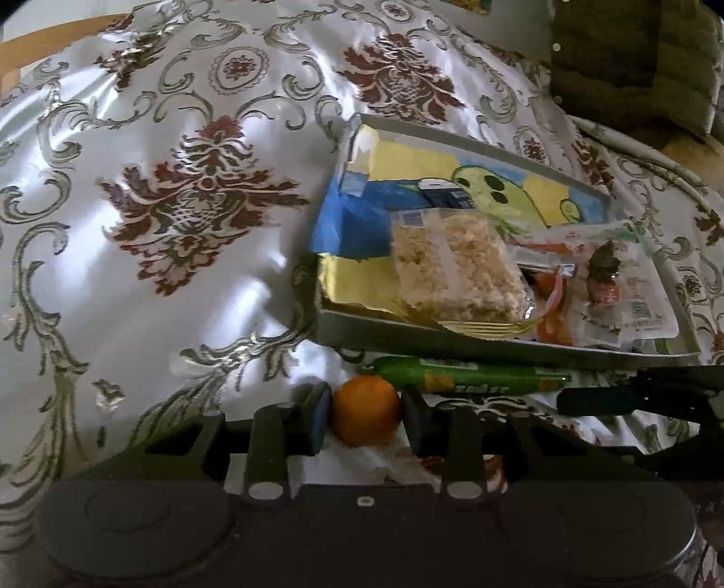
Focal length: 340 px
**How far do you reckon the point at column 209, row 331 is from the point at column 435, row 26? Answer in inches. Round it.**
approx. 22 in

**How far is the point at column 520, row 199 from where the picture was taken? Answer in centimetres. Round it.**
approx. 33 cm

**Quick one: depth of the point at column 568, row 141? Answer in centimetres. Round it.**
approx. 44 cm

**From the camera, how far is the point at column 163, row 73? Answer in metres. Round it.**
approx. 0.26 m

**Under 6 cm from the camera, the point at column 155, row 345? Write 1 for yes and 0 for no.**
0

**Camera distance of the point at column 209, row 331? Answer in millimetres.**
approx. 143 mm

